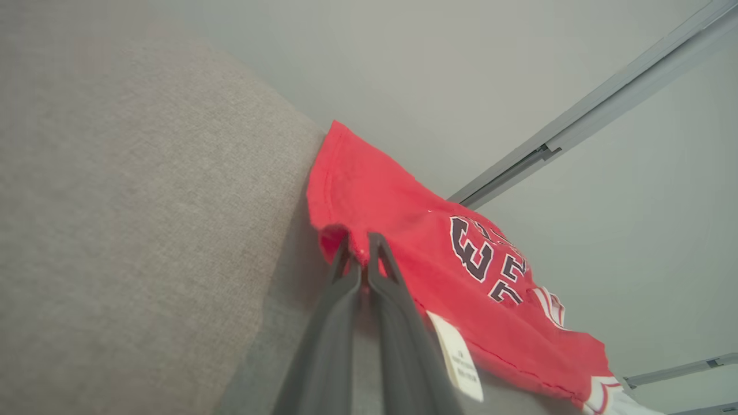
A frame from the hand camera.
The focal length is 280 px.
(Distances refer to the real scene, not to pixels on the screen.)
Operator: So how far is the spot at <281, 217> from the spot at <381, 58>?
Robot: ~37.9cm.
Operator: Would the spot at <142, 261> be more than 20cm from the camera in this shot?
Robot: No.
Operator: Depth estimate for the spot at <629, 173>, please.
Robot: ~52.0cm.
